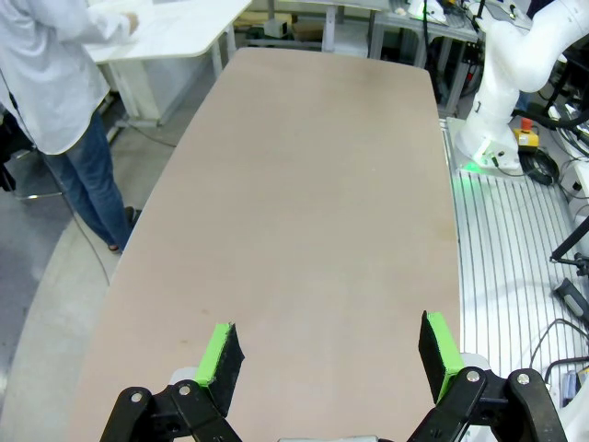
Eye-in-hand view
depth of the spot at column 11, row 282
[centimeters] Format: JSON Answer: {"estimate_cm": 143.8}
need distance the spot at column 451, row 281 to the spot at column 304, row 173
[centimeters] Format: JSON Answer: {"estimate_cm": 34.7}
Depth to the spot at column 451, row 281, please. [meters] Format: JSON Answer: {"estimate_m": 0.529}
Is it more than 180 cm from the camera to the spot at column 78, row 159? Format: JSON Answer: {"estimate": false}
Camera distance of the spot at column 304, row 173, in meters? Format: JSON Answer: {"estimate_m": 0.658}
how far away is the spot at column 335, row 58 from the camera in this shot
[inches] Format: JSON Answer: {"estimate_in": 36.3}
